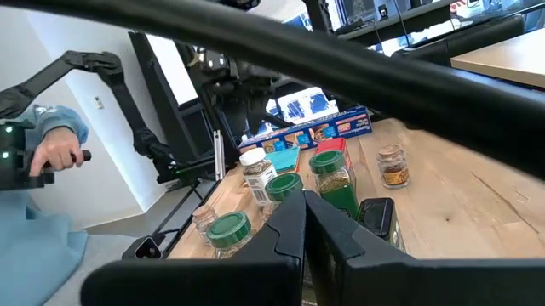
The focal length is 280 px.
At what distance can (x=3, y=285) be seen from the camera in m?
0.435

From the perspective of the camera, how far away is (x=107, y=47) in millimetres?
2467

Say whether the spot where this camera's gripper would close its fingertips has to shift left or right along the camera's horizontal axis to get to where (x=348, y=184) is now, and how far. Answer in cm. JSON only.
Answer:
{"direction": "right", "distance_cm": 7.6}

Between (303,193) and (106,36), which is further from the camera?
(106,36)

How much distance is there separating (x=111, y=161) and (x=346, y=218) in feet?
8.323

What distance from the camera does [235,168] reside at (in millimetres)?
774

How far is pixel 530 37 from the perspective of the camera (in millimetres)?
378

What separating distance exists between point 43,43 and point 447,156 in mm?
2530

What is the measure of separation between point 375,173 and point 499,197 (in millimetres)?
181

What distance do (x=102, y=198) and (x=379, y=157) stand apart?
2549mm

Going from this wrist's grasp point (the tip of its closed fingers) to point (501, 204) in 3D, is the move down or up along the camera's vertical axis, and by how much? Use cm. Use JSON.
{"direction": "down", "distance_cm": 4.0}

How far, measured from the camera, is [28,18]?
186.6 centimetres

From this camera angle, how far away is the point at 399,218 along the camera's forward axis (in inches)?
14.23

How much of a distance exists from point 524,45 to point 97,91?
2.688m

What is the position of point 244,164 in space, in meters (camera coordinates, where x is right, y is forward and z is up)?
(-0.061, 0.508, -0.018)

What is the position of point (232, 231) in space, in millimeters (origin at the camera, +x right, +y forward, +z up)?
(-44, 266, -74)

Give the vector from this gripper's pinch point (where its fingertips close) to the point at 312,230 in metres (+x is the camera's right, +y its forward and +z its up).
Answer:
(0.000, -0.023, -0.005)

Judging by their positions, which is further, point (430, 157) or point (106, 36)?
point (106, 36)

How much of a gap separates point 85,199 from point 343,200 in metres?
2.658

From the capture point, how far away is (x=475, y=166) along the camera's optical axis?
1.327 ft

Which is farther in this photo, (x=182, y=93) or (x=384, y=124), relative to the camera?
(x=182, y=93)

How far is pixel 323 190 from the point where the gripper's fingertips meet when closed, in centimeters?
24.1

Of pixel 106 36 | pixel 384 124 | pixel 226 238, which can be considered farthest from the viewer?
pixel 106 36

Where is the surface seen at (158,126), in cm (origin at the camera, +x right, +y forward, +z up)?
(-123.4, 286.0, 29.3)

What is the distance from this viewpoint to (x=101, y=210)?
93.58 inches

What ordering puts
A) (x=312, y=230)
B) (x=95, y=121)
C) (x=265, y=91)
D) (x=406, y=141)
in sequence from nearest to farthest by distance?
(x=312, y=230) < (x=265, y=91) < (x=406, y=141) < (x=95, y=121)

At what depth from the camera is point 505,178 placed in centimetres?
35.6
